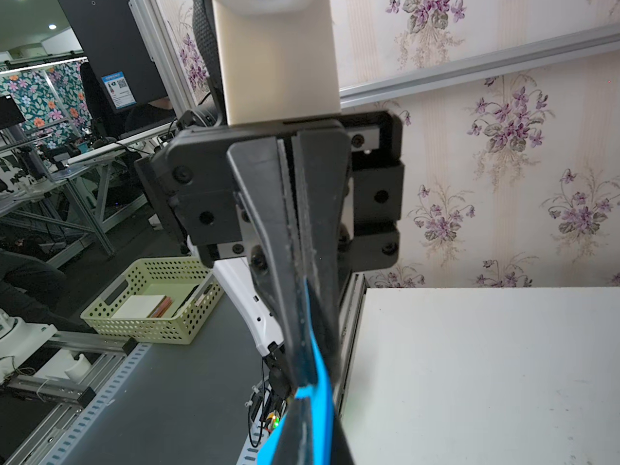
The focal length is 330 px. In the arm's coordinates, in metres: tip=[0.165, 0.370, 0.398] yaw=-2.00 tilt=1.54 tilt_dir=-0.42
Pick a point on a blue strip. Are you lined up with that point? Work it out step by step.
Blue strip: at (320, 393)
Going straight down, the gripper lands at: (306, 416)
Offset right in the picture ≈ 0.009 m
Offset up in the picture ≈ -0.011 m (as if seen from straight overhead; perspective puts the point's pixel above the landing spot)
Picture right, in the arm's axes = (cos(yaw), sin(yaw)) = (cos(-2.00), sin(-2.00)) = (-0.416, -0.909)
Picture up, in the arm's axes = (-sin(yaw), cos(yaw)) = (0.909, -0.416)
Move = offset right × picture right + offset up × picture up = 0.009 × (-0.416, -0.909) + (-0.011) × (0.909, -0.416) = (-0.014, -0.004) m
New position = tip + move = (0.165, 0.370) + (-0.014, -0.004) = (0.151, 0.366) m
Distance to move = √((-0.014)² + (-0.004)²) = 0.015 m
Lined up (within 0.02 m)? 0.015 < 0.02, so yes
